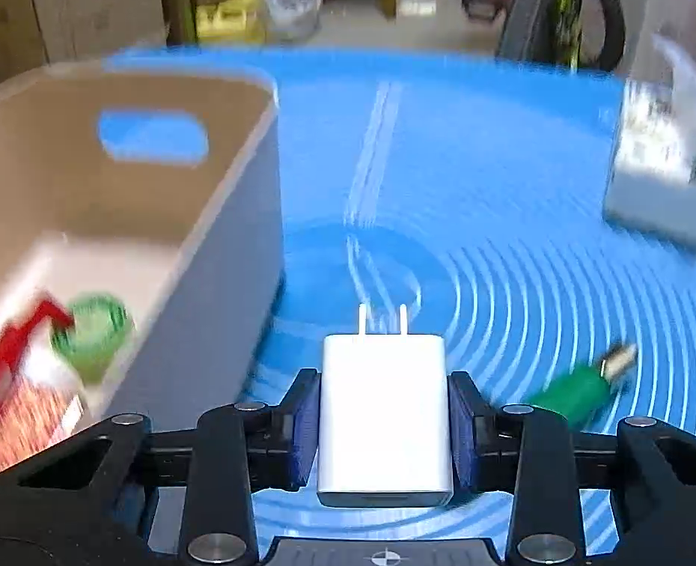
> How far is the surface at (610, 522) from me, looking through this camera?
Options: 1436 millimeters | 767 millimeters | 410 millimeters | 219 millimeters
219 millimeters
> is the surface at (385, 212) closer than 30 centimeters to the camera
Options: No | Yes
No
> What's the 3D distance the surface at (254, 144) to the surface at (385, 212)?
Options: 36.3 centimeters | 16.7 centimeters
16.7 centimeters
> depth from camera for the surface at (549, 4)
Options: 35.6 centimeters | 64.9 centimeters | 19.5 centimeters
64.9 centimeters
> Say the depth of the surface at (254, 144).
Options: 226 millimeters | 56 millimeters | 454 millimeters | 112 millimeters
226 millimeters
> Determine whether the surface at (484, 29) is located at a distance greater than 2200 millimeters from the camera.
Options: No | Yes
No
